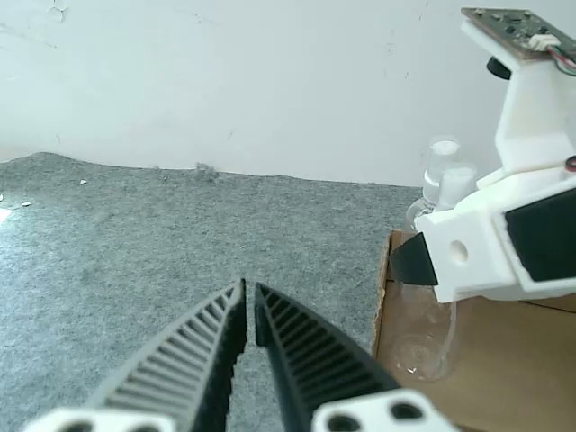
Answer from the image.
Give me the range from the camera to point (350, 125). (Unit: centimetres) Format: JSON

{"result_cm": 51.8}

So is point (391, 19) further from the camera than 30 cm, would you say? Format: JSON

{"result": true}

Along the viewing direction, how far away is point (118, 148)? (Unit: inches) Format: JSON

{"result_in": 24.2}

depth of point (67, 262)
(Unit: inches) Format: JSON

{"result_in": 17.5}

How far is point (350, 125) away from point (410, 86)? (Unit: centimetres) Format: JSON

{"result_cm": 8.4}

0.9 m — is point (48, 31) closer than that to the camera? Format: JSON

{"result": true}

